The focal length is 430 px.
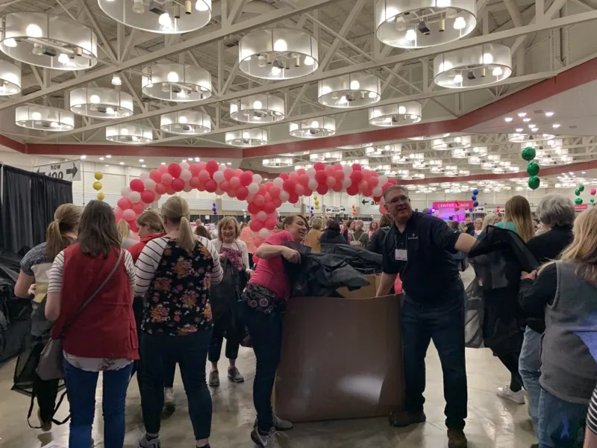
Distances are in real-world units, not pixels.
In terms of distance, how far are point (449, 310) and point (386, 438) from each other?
0.92 m

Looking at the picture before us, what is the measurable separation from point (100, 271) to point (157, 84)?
555 cm

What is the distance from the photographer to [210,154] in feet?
49.6

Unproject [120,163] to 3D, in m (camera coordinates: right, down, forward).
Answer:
(-7.73, -2.61, 18.78)

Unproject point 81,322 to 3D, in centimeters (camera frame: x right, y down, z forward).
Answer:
(-99, 45, 198)

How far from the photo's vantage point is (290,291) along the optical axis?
107 inches

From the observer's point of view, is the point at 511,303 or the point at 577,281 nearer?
the point at 577,281

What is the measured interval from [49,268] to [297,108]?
1127cm

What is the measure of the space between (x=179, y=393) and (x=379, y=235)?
105 inches

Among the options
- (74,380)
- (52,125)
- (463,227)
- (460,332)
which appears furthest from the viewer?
(463,227)

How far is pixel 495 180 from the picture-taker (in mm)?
25062

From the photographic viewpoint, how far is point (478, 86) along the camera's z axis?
263 inches

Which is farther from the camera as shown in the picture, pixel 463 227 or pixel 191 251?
pixel 463 227

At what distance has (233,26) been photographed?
5.57 m

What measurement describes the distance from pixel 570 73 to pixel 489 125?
3074 millimetres

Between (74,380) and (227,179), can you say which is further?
(227,179)

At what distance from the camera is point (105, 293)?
2.01m

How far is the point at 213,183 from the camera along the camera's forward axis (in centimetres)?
771

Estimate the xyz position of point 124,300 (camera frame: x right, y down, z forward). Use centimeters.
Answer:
(-84, 37, 208)

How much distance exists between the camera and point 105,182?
18.5 meters

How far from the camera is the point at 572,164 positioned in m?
20.6

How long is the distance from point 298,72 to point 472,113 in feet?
18.7

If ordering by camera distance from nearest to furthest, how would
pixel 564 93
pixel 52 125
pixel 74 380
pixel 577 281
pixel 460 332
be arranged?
pixel 577 281, pixel 74 380, pixel 460 332, pixel 564 93, pixel 52 125
